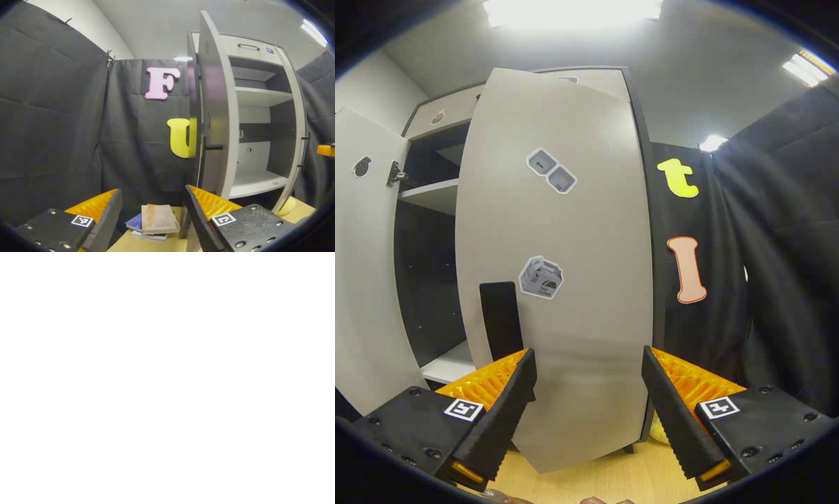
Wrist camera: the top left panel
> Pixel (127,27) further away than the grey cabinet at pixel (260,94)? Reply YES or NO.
YES.
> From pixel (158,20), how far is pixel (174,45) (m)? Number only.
0.844
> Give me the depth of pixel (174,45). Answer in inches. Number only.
97.3
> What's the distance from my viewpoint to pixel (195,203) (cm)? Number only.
10.2
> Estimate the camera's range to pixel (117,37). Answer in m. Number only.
1.877
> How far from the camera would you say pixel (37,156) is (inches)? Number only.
17.7
